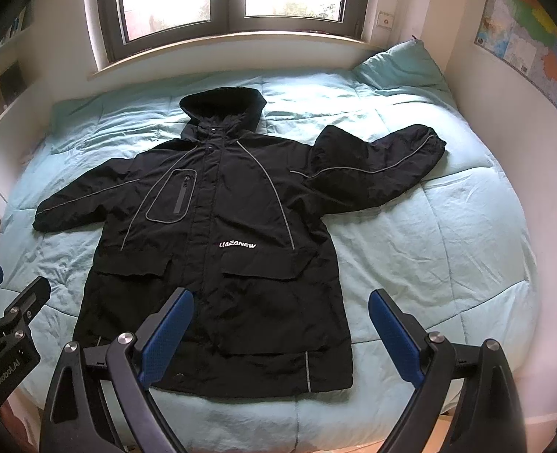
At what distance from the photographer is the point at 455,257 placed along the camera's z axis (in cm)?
40.6

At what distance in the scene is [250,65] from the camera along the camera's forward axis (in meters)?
0.82

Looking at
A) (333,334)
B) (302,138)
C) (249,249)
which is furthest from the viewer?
(302,138)

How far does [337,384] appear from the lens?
0.959 ft

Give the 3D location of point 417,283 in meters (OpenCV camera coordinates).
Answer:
(0.298, 0.121, 0.410)

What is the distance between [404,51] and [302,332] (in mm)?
980

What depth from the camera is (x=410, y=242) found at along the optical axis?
0.45 metres

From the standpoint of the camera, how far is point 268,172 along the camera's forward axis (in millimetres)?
560

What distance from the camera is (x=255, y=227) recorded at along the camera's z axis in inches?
18.88

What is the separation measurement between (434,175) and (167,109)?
37.64 inches

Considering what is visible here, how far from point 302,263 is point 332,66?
926 millimetres

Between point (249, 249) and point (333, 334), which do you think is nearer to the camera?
point (333, 334)

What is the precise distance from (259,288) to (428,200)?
448 mm

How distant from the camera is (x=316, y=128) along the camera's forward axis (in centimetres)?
66.9

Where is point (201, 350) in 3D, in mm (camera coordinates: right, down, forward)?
(-134, 211, 332)

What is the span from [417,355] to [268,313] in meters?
0.34

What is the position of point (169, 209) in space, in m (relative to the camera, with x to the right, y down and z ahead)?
(-0.265, -0.043, 0.504)

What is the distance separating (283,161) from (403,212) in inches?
12.98

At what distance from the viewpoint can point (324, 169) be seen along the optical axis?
513mm

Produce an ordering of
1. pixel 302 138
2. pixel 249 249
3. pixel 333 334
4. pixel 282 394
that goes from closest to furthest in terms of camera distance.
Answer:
pixel 282 394, pixel 333 334, pixel 249 249, pixel 302 138

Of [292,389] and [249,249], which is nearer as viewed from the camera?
[292,389]

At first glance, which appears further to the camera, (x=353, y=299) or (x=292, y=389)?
(x=353, y=299)

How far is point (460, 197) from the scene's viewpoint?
435 mm
